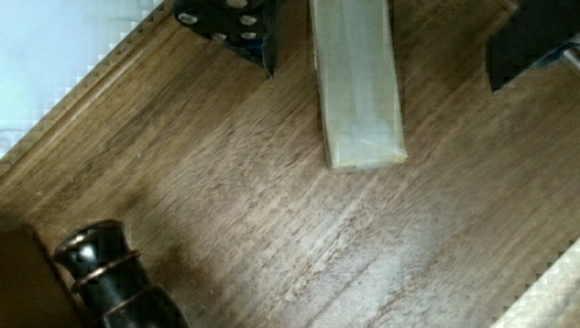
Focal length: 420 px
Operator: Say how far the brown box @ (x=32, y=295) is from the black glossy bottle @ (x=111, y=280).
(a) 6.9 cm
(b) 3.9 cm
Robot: a
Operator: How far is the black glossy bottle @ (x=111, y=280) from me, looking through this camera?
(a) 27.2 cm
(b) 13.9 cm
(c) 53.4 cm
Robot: b
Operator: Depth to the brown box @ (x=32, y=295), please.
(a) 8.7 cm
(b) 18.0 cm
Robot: b
